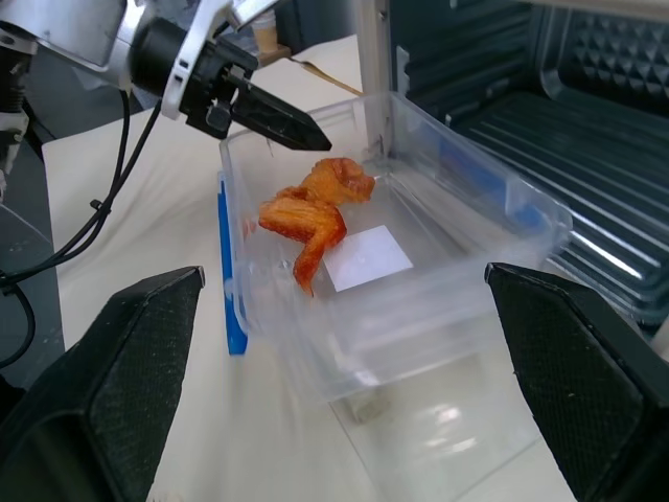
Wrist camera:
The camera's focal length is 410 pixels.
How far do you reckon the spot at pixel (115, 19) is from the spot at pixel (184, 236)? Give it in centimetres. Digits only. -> 18.1
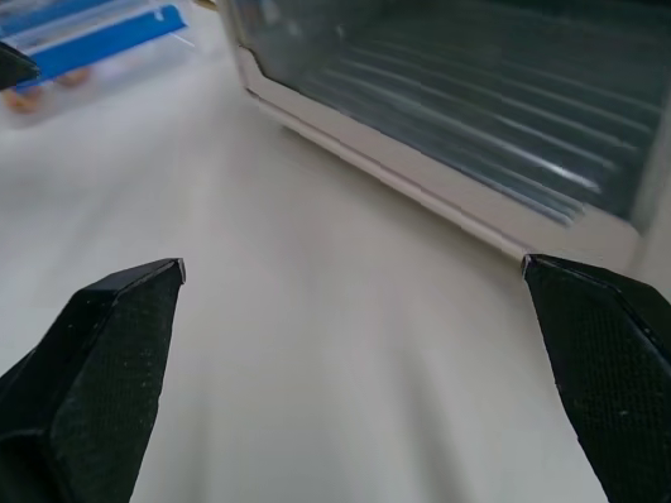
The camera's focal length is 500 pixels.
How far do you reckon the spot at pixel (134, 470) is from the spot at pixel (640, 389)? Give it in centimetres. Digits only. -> 7.4
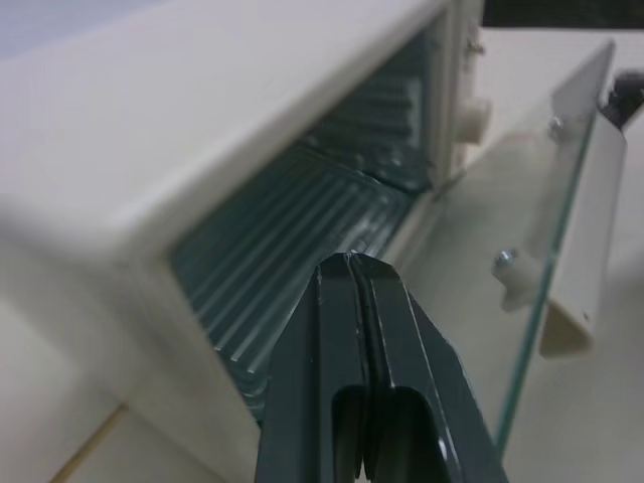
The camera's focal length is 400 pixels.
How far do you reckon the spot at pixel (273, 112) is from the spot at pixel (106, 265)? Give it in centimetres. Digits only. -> 5.8
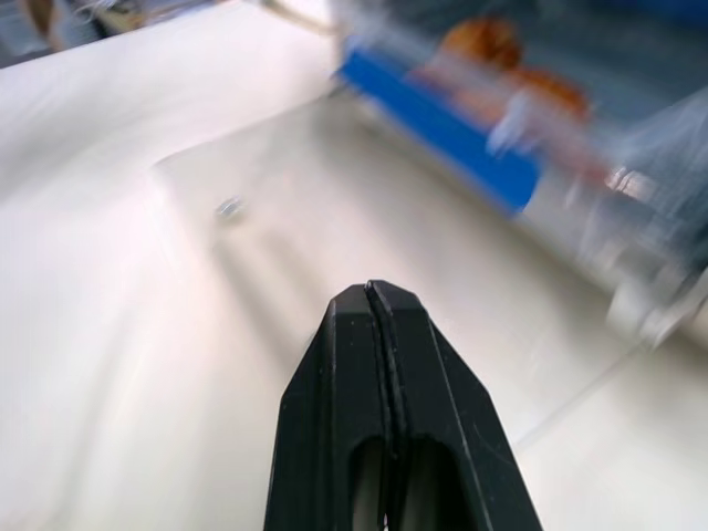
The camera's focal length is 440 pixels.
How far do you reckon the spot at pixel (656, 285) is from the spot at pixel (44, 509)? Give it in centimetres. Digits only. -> 26.0
